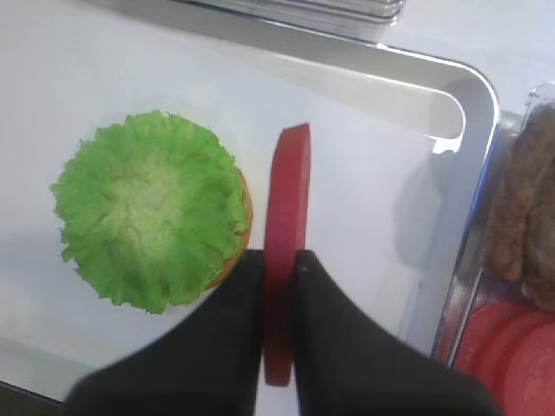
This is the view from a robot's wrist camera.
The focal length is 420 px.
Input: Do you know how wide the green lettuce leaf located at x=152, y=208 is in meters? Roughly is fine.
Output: Approximately 0.11 m.
